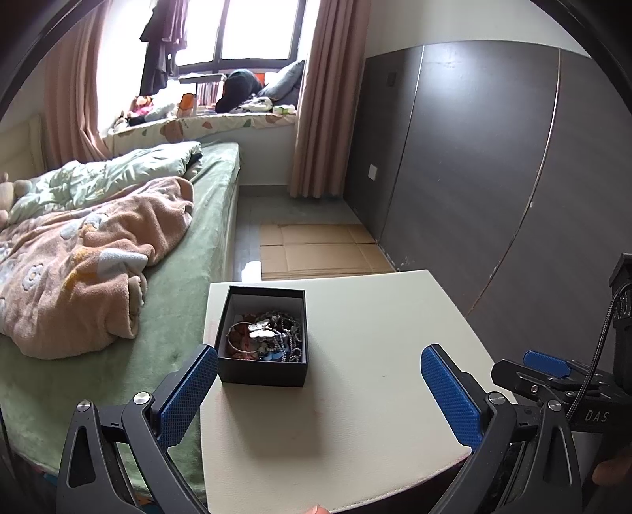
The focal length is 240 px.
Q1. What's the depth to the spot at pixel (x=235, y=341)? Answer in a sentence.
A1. Relative to the camera, the spot at pixel (x=235, y=341) sits at a depth of 11.4 inches.

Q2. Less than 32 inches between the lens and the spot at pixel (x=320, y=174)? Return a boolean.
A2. False

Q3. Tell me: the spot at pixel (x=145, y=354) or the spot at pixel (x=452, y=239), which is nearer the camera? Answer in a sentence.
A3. Between the spot at pixel (x=145, y=354) and the spot at pixel (x=452, y=239), the one more in the foreground is the spot at pixel (x=145, y=354).

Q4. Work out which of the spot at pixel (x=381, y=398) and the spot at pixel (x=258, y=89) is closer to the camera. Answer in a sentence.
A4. Between the spot at pixel (x=381, y=398) and the spot at pixel (x=258, y=89), the one that comes first in depth is the spot at pixel (x=381, y=398).

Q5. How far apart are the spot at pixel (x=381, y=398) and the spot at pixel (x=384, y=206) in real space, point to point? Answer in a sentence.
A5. The 3D distance between the spot at pixel (x=381, y=398) and the spot at pixel (x=384, y=206) comes to 47.1 inches.

